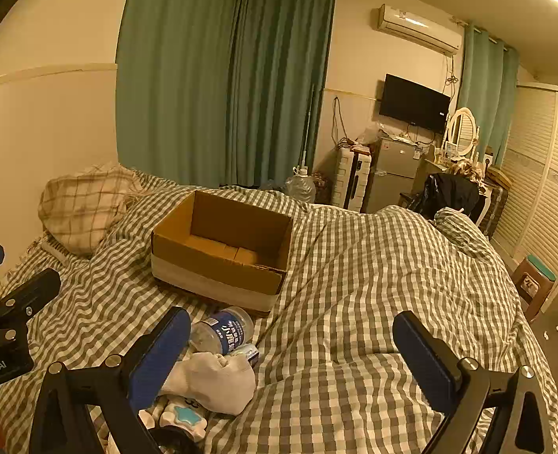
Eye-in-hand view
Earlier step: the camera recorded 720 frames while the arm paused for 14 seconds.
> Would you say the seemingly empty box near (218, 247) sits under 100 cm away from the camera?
yes
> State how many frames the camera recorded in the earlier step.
The camera recorded 720 frames.
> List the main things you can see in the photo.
There is a checkered bed cover, a plaid pillow, an open cardboard box, a clear container with a blue label, green curtains, a television, an air conditioner, an oval mirror and black gripper parts.
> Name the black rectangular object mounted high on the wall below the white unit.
A television
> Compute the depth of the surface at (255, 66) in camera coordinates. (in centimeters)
about 204.1 cm
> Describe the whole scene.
A bedroom is seen from behind robot grippers reaching over a bed with rumpled checkered bedding. An open cardboard box and a few small items lie on the bed. Green curtains, a wall-mounted screen, an air conditioner and some furniture are in the background.
